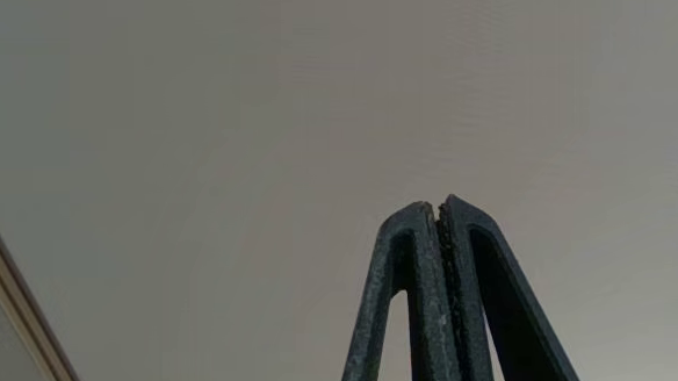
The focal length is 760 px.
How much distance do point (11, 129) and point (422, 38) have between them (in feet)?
1.218

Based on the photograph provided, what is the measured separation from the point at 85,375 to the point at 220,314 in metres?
0.225

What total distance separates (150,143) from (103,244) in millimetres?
143

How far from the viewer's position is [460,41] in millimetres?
564

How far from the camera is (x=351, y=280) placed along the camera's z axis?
0.723m

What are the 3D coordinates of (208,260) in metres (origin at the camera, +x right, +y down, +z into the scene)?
(-0.128, 0.070, 0.740)

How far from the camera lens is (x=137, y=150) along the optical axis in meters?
0.672

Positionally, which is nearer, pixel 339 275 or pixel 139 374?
pixel 339 275

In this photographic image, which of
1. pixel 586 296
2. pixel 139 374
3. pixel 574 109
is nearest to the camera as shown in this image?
pixel 574 109

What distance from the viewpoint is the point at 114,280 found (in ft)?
2.560

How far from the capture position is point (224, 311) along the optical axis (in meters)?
0.781

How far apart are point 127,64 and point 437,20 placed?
9.83 inches

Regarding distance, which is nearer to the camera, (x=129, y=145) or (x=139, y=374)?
(x=129, y=145)

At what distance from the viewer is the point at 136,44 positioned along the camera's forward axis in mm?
610

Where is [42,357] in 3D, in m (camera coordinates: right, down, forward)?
(-0.364, 0.205, 0.920)

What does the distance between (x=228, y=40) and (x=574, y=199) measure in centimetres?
30.9

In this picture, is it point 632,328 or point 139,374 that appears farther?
point 139,374

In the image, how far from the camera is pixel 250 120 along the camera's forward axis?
63.5 cm

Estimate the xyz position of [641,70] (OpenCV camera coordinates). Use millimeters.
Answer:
(221, -87, 555)

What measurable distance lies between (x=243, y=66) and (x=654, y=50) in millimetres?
307

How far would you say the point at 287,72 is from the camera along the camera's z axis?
23.73 inches

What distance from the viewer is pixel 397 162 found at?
637mm

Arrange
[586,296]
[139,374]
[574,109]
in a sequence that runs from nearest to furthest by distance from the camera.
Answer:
[574,109]
[586,296]
[139,374]
